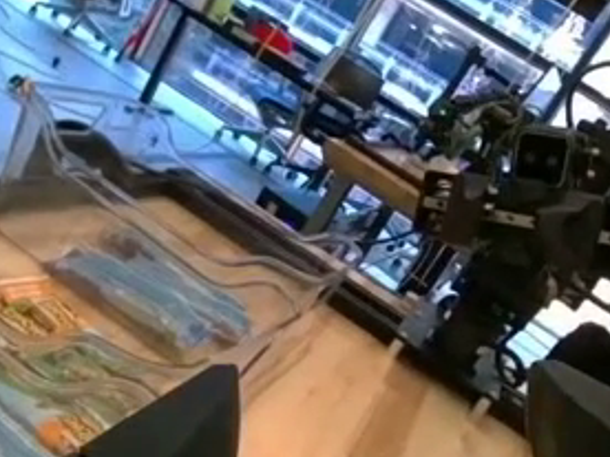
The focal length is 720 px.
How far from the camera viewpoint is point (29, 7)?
4.960m

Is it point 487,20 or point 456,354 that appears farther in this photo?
point 487,20

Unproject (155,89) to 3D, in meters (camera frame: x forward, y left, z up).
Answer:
(4.627, 0.942, 0.876)

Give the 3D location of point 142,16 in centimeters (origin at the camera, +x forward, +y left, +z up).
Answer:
(480.4, 106.0, 138.3)

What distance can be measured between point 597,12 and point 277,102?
200.0 cm

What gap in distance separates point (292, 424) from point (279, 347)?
4.51 inches

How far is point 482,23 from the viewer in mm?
4416

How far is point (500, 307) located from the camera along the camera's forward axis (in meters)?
0.735

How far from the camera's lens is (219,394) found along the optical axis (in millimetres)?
92

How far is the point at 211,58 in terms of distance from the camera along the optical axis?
4489 millimetres

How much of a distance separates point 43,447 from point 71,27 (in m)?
5.042

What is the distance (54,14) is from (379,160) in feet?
11.642

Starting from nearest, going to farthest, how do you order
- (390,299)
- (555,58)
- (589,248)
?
1. (589,248)
2. (390,299)
3. (555,58)

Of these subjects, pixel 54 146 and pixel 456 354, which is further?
pixel 456 354

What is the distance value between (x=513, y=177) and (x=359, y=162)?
5.010 ft

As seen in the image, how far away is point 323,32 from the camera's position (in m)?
4.568

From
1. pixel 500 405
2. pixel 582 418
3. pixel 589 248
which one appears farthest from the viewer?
pixel 500 405

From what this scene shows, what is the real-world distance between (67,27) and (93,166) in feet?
15.184

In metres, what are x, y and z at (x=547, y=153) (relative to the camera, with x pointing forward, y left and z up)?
(0.601, -0.204, 0.063)

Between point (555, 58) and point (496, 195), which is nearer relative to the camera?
point (496, 195)

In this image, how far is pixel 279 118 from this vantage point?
432.7 centimetres

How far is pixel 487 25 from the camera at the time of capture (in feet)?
14.473

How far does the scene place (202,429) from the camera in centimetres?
8.3
